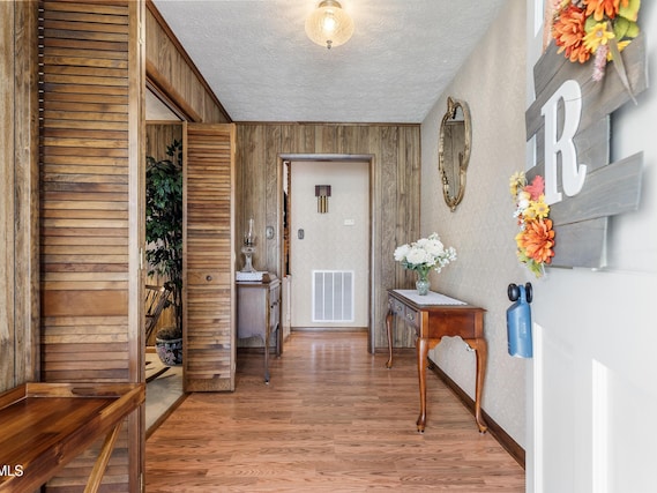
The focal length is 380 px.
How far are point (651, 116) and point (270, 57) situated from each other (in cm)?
254

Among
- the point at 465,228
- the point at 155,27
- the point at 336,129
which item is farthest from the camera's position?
the point at 336,129

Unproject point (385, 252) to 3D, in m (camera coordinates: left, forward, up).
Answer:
(-0.62, 4.10, -0.06)

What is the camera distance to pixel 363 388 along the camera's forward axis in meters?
2.96

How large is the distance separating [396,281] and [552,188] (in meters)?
3.25

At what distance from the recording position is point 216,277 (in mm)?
2914

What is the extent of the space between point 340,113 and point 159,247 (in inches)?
86.1

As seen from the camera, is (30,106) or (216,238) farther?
(216,238)

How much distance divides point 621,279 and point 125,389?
1407mm

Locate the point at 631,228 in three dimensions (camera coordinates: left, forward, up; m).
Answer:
(-0.49, 0.61, 0.03)

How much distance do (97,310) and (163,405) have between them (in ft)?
4.99

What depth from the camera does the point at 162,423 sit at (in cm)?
238

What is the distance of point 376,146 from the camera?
4.07 meters

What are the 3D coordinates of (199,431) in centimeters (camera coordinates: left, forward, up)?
(78, 227, -111)

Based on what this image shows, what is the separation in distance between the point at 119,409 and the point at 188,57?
94.1 inches

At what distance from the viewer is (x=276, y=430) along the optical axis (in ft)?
7.47

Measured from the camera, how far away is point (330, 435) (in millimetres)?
2201

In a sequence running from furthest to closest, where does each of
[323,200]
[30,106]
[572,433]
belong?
[323,200]
[30,106]
[572,433]

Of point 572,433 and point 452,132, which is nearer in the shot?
point 572,433

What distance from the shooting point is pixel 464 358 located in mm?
2706

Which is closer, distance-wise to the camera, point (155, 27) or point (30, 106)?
point (30, 106)

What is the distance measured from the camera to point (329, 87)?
3123mm

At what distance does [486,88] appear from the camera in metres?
2.33
